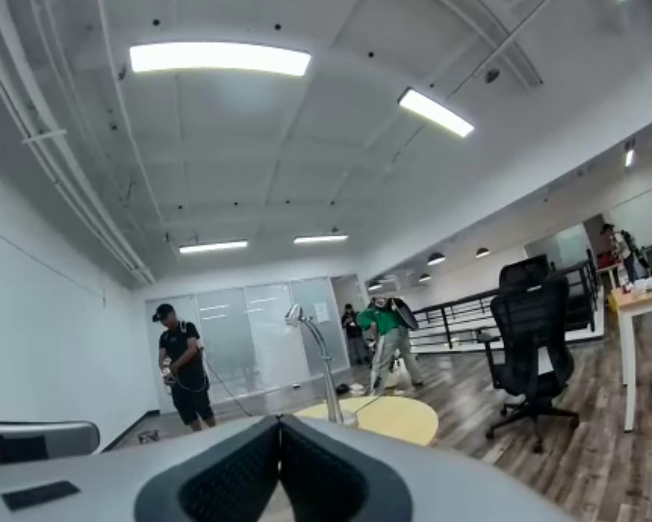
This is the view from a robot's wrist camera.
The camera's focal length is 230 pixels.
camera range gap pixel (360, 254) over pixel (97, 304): 13.4ft
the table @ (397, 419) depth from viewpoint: 2.1ft
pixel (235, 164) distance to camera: 11.2ft
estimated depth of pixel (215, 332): 14.0ft
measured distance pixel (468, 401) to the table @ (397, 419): 6.5ft
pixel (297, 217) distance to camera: 16.3ft
